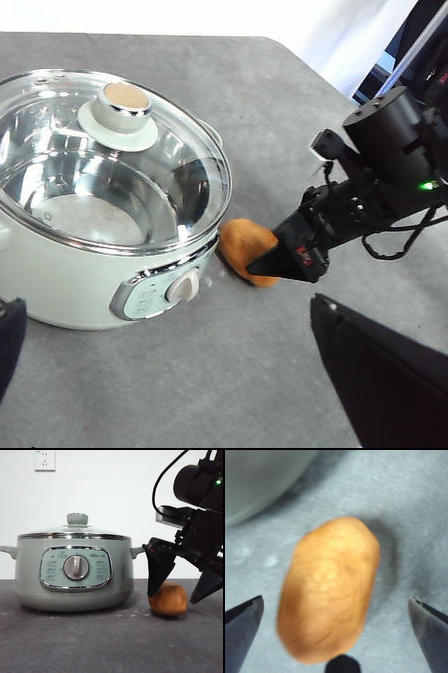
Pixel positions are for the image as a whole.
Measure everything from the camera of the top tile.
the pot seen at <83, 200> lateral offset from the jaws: Left 10.1 centimetres
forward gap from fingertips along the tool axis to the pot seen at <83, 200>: 36.3 centimetres
